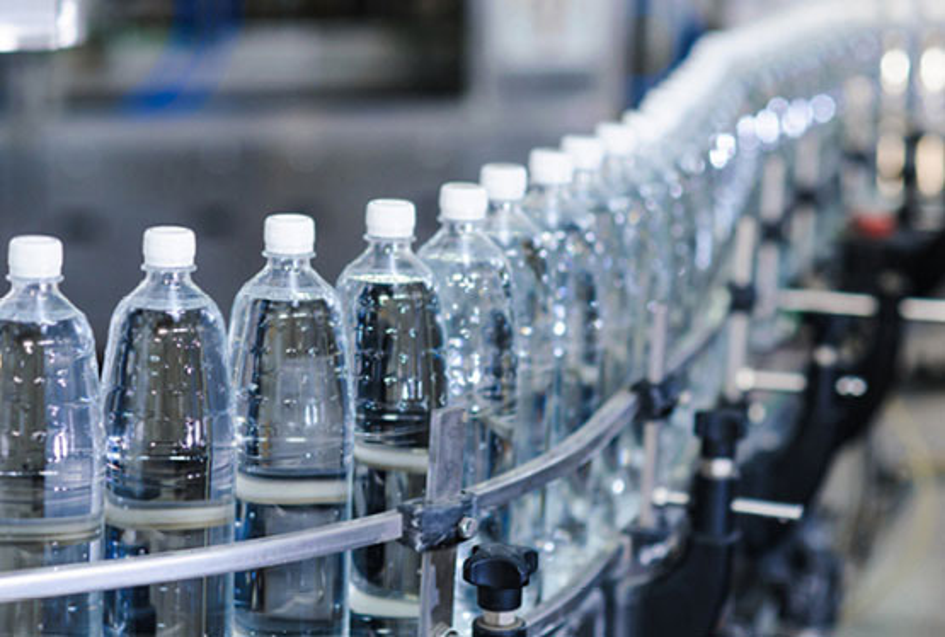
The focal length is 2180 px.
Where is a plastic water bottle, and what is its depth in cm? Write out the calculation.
Pixel: (569, 350)
Edge pixels: (566, 155), (566, 581)
Span in pixels = 581 − 155 = 426 px
Physical span ≈ 29.0 cm
Distance = focal length × physical span / span in pixels = 2180 × 29.0 / 426 = 148.4 cm
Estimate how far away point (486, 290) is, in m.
1.359
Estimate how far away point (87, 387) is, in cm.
119.9
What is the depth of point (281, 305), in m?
1.247
